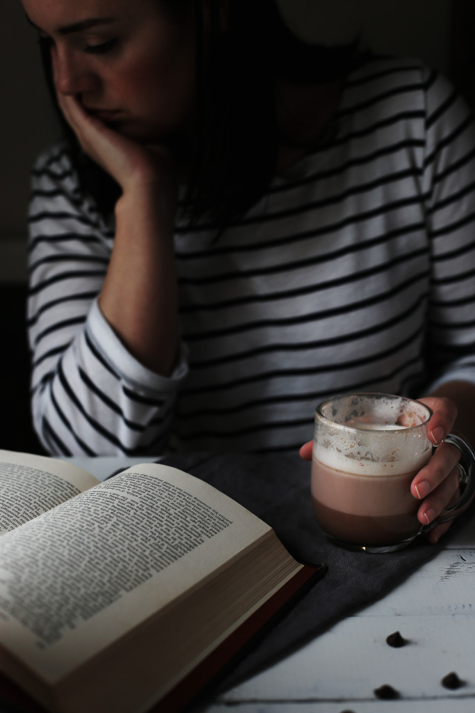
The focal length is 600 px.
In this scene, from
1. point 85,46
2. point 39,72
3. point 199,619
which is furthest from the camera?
point 39,72

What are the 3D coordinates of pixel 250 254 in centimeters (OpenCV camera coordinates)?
(2, -18, 104)

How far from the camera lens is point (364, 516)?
565 mm

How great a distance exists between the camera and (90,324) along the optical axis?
901 mm

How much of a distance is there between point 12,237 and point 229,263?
0.79 m

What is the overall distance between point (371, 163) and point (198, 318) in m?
0.41

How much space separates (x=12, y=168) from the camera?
149cm

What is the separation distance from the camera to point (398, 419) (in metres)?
0.66

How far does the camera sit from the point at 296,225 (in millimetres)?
1038

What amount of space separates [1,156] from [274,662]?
4.55 ft

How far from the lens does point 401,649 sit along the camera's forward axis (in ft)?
1.51

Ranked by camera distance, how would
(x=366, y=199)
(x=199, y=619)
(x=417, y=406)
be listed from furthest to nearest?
(x=366, y=199), (x=417, y=406), (x=199, y=619)

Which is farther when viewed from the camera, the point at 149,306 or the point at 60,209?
the point at 60,209

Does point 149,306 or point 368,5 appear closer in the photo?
point 149,306

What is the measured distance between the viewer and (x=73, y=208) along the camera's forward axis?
109 cm

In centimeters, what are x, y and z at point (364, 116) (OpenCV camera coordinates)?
(22, -42, 104)

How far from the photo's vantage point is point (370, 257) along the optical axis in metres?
1.04

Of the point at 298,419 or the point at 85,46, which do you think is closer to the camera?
the point at 85,46

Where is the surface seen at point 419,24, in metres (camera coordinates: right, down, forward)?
(0.45, -0.83, 1.49)

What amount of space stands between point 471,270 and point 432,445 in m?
0.54

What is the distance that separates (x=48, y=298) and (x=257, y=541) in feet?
2.13

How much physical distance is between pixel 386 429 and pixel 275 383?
472mm

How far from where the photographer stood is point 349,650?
46cm
